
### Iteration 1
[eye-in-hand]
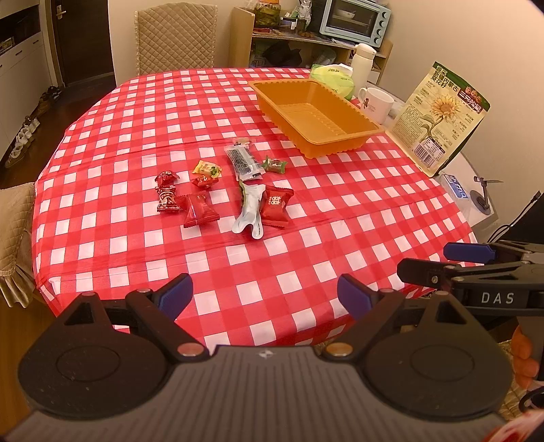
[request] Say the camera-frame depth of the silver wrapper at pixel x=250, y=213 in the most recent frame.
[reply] about 14.2 inches

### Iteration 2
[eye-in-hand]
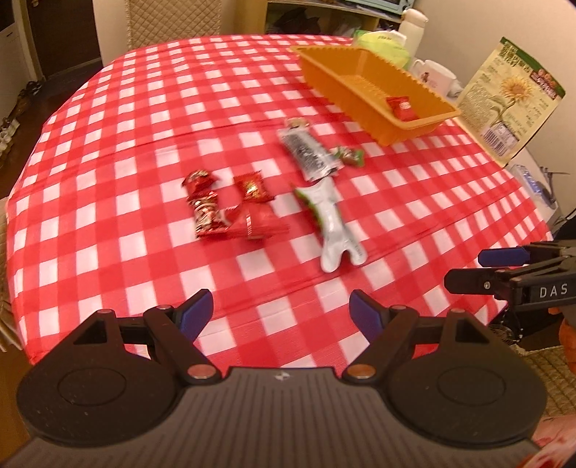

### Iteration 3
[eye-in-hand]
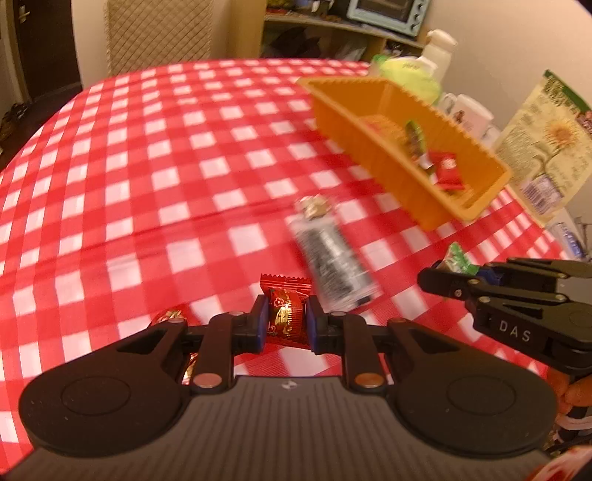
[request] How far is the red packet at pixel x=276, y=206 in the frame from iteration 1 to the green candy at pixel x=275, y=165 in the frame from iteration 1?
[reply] about 4.2 inches

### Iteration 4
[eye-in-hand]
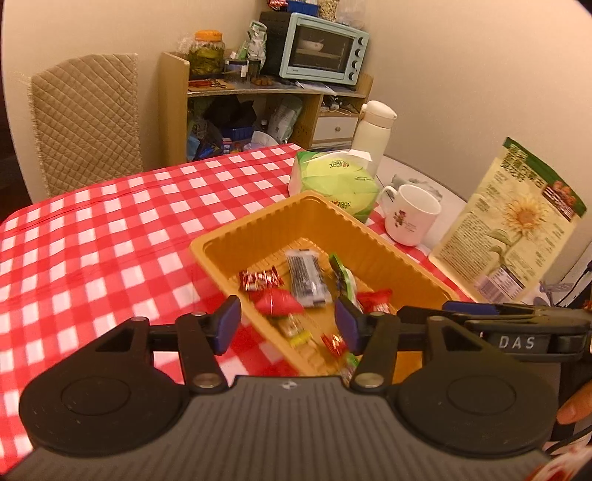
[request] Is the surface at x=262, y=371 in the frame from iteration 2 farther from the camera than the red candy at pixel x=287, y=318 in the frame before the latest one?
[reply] nope
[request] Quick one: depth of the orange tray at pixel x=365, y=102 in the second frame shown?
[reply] about 13.6 inches
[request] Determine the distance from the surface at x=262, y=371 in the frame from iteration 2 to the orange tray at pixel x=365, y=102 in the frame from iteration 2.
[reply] about 14.9 inches
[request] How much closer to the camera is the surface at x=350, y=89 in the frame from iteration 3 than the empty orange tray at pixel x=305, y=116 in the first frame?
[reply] 9.1 inches
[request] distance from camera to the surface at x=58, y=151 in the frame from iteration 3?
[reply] about 10.8 inches
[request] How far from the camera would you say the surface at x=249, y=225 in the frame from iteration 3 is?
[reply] about 9.8 inches
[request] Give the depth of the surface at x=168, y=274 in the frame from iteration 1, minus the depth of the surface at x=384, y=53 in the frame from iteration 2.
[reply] -7.4 inches
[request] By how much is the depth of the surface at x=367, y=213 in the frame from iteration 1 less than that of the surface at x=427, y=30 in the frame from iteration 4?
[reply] 16.0 inches
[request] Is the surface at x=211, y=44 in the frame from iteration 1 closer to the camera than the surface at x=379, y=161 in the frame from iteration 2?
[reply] nope
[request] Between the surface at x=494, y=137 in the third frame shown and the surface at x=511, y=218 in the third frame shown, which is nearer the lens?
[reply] the surface at x=511, y=218 in the third frame shown
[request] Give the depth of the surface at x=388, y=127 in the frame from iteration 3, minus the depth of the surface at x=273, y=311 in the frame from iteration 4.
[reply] 5.5 inches
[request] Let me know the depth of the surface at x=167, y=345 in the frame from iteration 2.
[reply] about 2.7 inches
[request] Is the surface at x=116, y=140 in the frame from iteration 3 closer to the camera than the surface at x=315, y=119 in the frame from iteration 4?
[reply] yep
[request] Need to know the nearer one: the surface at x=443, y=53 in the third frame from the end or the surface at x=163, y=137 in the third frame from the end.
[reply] the surface at x=163, y=137 in the third frame from the end
